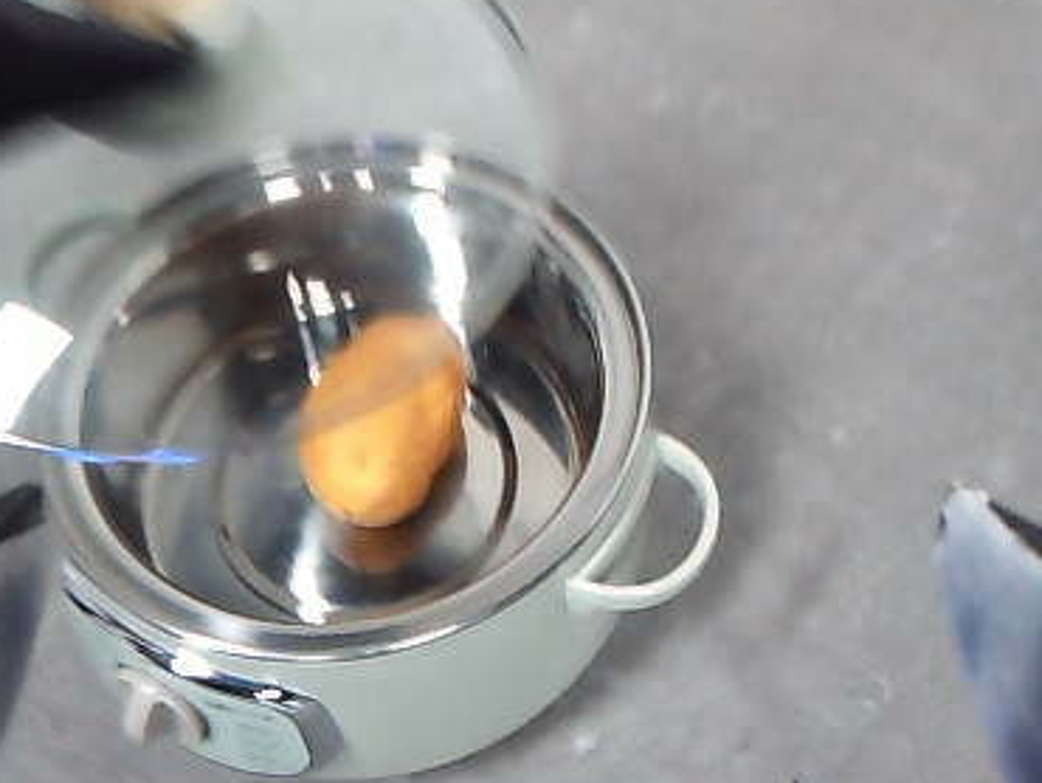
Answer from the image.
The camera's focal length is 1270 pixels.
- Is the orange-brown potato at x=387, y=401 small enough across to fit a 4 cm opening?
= no
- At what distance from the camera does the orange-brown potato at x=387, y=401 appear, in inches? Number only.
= 20.2
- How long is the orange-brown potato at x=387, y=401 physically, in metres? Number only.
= 0.091
